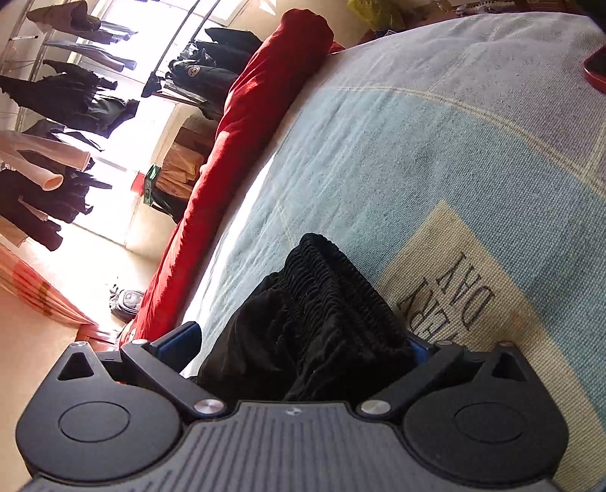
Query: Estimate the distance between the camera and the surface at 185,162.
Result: Approximately 5.5 ft
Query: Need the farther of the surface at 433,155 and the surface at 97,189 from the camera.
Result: The surface at 97,189
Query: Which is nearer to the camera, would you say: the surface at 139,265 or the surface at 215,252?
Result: The surface at 215,252
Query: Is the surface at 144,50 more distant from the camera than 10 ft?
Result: No
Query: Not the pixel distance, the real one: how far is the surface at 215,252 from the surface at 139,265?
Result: Approximately 7.5 ft
